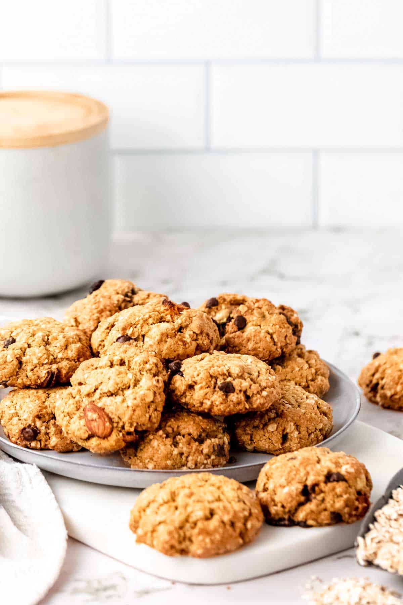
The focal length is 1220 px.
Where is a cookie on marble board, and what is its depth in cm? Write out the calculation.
Location: (195, 516)
Endpoints: (130, 518), (261, 514)
Apparent size = √((261 − 130)² + (518 − 514)²) = 131 px
True size ≈ 6.3 cm
Distance = focal length × true size ÷ apparent size = 1220 × 6.3 ÷ 131 = 58.7 cm
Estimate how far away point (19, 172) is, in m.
0.809
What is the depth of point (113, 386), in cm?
61.7
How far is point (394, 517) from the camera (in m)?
0.595
